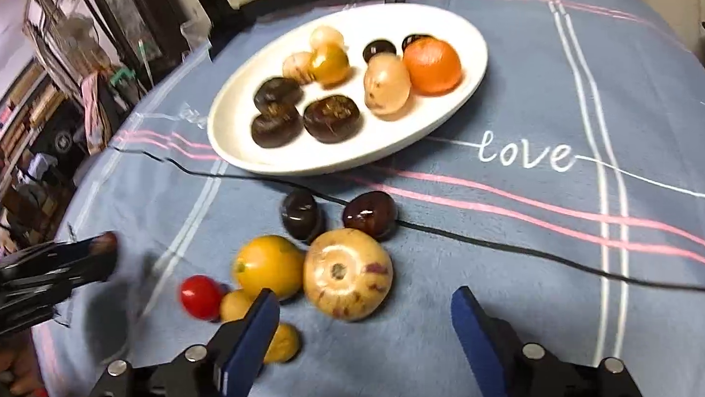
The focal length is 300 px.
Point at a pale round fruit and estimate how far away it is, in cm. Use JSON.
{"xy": [348, 274], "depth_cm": 13.8}
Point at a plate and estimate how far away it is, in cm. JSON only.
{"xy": [468, 89], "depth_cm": 17.5}
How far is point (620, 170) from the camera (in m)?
0.14
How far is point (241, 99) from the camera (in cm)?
28.0
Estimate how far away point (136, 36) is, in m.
1.09
